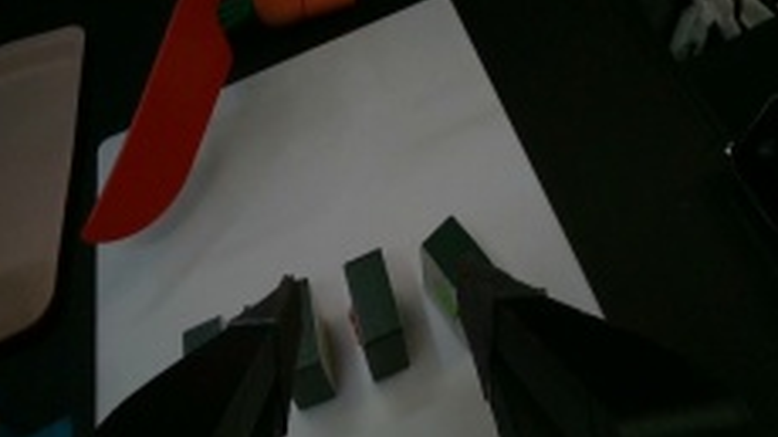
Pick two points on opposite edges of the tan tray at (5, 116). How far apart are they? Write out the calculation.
Actual span ~ 20.7 cm
Edges: (10, 45), (10, 333)
Span in the image = 333 - 45 = 288 px
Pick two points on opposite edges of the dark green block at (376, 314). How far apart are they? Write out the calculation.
Actual span ~ 1.9 cm
Edges: (357, 321), (396, 309)
Span in the image = sqrt((396 - 357)**2 + (321 - 309)**2) = 41 px
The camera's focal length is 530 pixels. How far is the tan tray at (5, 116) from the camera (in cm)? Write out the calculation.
Depth = focal length * actual span / span in the image = 530 * 20.7 / 288 = 38.1 cm
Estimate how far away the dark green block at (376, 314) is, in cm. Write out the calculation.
Depth = focal length * actual span / span in the image = 530 * 1.9 / 41 = 24.6 cm
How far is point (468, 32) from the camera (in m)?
0.38
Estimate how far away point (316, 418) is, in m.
0.28
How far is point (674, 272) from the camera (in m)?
0.28
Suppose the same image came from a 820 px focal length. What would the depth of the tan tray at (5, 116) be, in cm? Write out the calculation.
Depth = focal length * actual span / span in the image = 820 * 20.7 / 288 = 58.9 cm
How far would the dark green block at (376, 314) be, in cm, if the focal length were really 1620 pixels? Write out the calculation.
Depth = focal length * actual span / span in the image = 1620 * 1.9 / 41 = 75.1 cm
